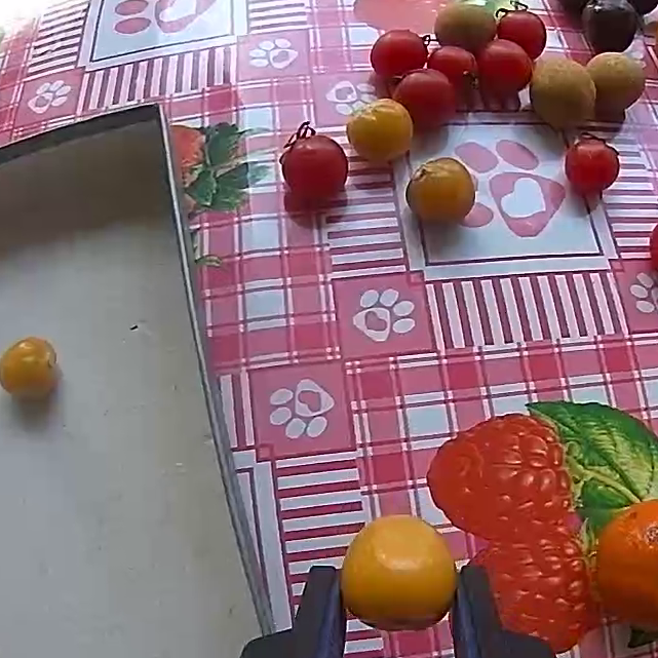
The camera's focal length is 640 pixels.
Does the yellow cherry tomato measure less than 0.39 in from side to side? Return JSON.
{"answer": false}
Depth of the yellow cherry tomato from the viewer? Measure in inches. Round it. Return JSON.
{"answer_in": 4}
